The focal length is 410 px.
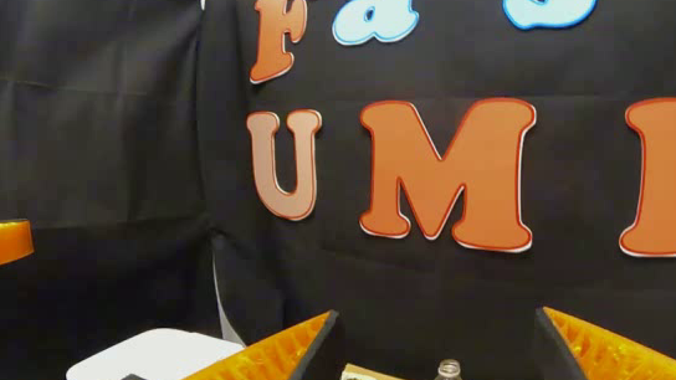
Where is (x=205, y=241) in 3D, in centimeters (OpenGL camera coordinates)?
(-42.0, -18.9, -120.3)

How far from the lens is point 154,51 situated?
105.3 cm

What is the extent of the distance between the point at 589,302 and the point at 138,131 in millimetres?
1156

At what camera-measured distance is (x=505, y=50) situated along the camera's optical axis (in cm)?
62.0

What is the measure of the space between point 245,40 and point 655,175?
3.511 feet

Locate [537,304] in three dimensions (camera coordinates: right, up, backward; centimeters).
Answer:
(33.9, -24.6, -62.3)

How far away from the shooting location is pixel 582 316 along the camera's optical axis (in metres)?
0.572

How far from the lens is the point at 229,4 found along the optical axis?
3.640 ft

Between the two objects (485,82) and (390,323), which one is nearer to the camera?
(485,82)

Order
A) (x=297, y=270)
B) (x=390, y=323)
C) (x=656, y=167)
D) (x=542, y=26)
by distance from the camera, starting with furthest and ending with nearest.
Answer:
(x=297, y=270), (x=390, y=323), (x=542, y=26), (x=656, y=167)

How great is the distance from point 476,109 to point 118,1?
42.82 inches

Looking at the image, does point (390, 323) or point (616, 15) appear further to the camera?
point (390, 323)

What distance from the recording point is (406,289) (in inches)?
31.22

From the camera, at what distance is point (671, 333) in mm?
468

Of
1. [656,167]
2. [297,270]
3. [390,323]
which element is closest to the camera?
[656,167]

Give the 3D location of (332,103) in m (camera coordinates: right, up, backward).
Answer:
(-0.016, 0.214, -0.864)

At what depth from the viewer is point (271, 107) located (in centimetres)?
99.0

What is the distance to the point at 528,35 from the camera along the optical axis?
1.941 ft

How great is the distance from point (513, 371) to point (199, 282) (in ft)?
2.996

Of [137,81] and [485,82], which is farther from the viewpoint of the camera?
[137,81]

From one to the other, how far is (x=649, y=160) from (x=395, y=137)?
471 millimetres

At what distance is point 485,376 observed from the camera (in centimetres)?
69.5

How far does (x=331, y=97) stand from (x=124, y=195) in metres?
0.670
